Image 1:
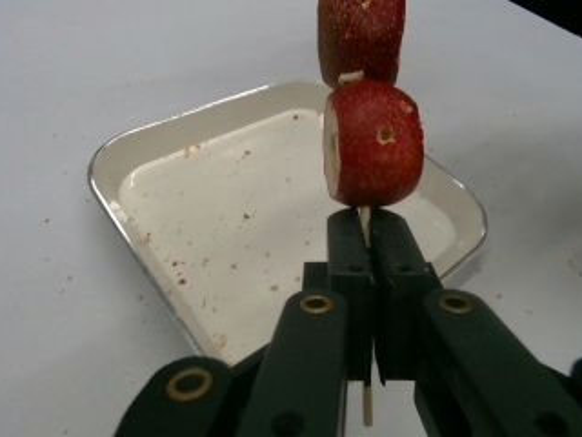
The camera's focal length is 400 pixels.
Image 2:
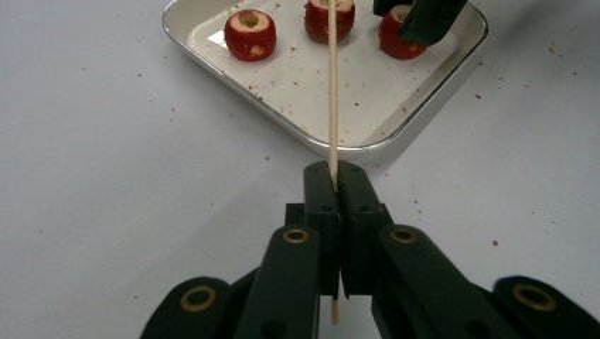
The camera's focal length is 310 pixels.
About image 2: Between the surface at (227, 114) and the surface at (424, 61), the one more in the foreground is the surface at (227, 114).
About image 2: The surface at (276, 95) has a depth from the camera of 0.16 metres.
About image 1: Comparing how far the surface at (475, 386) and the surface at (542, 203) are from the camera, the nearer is the surface at (475, 386).
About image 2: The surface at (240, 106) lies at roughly 0.16 metres from the camera.
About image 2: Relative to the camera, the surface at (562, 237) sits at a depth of 0.13 metres.
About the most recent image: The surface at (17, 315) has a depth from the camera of 0.11 metres.
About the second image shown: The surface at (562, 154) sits 0.16 metres from the camera.
